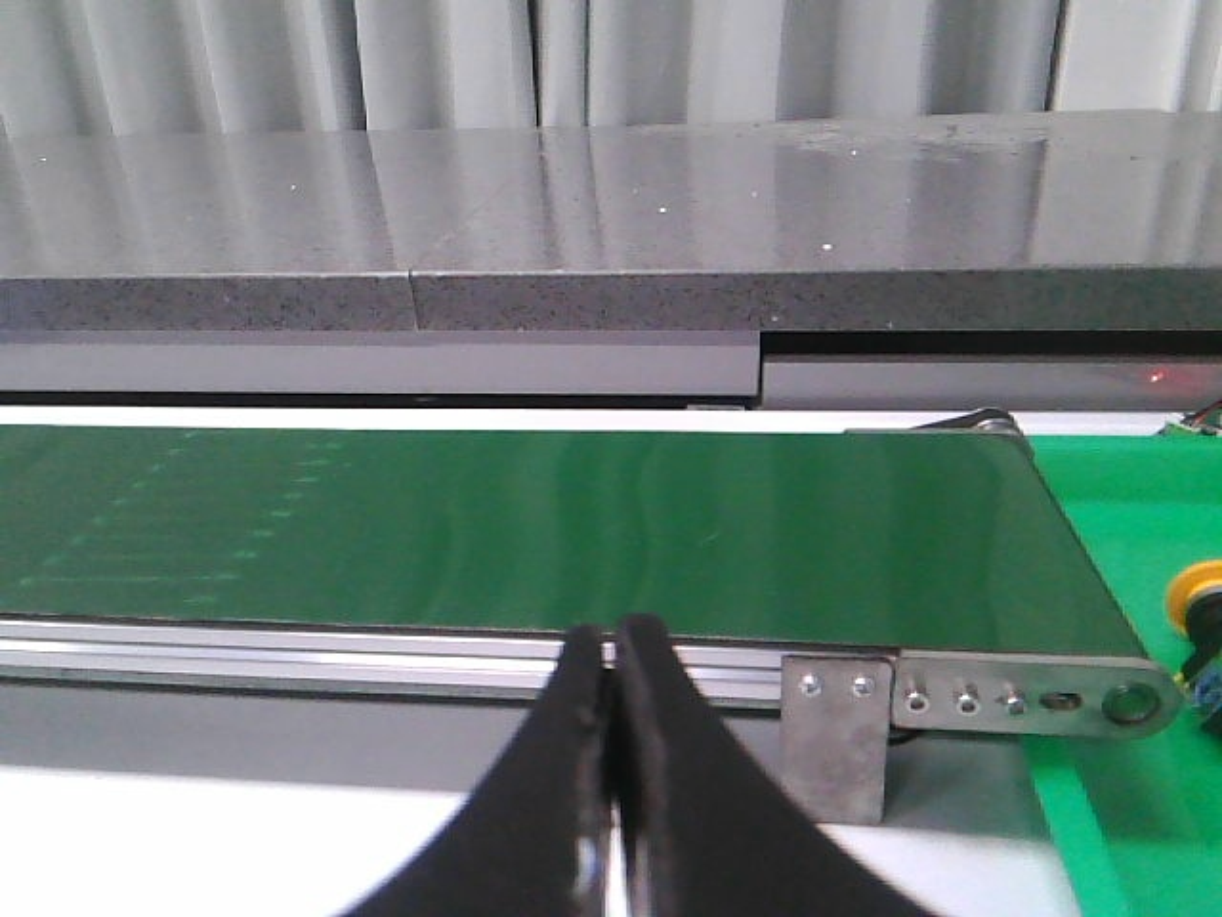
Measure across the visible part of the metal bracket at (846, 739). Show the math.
True size ≈ 3.4 cm
Edge pixels: (779, 735), (887, 742)
Apparent size = sqrt((887 - 779)^2 + (742 - 735)^2) = 108 px
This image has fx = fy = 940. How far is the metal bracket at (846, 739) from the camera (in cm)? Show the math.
Depth = focal length * true size / apparent size = 940 * 3.4 / 108 = 29.6 cm
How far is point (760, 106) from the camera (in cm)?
116.1
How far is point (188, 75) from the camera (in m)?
1.24
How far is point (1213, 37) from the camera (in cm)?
101.6
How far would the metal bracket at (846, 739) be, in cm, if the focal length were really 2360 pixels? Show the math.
Depth = focal length * true size / apparent size = 2360 * 3.4 / 108 = 74.3 cm
